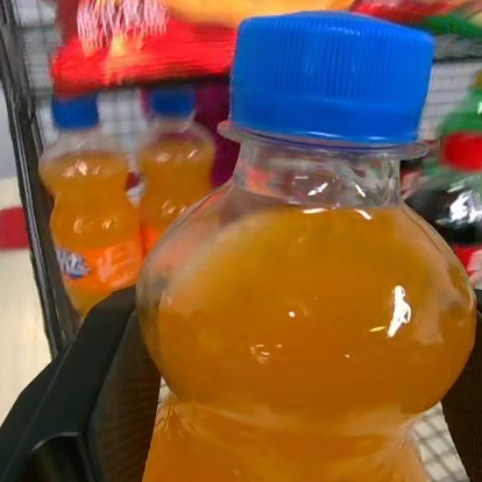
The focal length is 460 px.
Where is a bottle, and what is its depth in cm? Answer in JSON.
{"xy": [310, 320], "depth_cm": 6.6}
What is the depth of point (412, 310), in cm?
6.8
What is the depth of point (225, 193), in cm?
7.8
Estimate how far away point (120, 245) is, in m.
0.31
